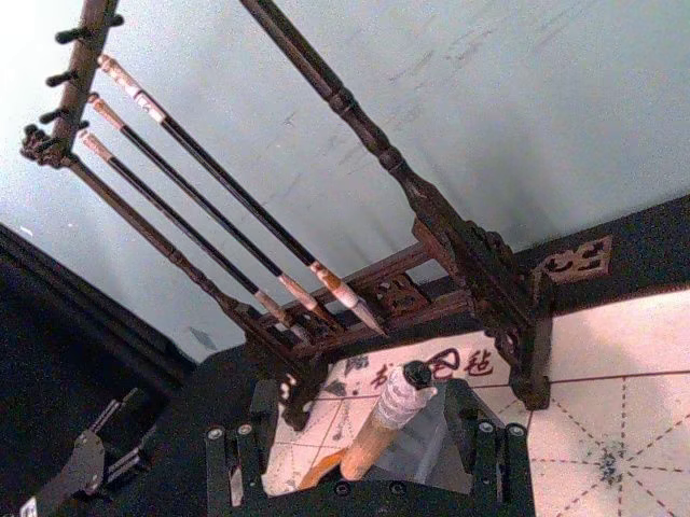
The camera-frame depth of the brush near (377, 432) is 0.16 meters.
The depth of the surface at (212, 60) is 0.38 meters.
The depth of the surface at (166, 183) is 0.54 meters.
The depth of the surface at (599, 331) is 0.26 meters.
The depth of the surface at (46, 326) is 0.87 meters.
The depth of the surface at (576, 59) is 0.26 meters.
